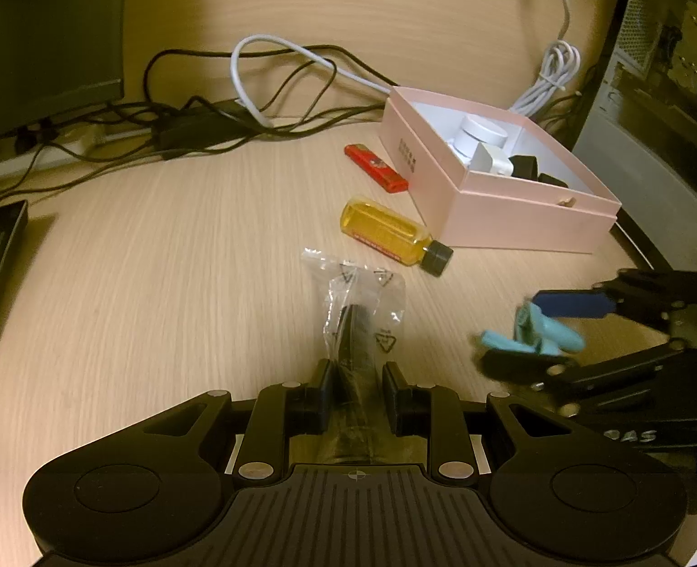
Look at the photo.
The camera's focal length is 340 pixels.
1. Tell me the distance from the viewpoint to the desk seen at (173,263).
Around 214 mm
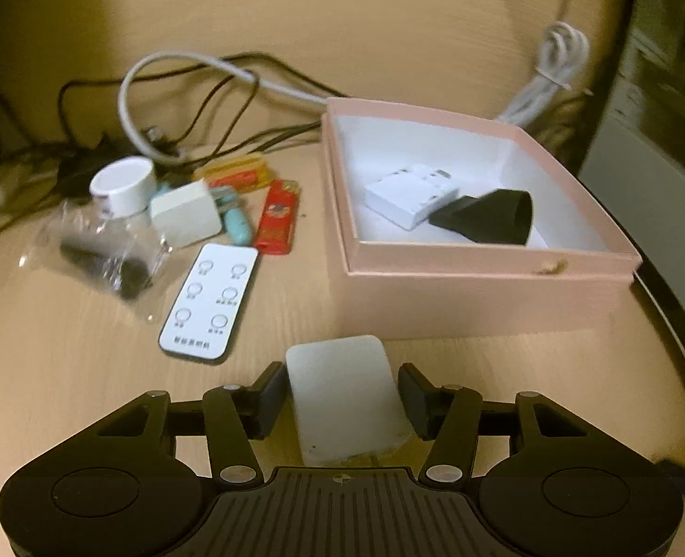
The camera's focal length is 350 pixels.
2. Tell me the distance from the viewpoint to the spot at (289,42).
Around 277 mm
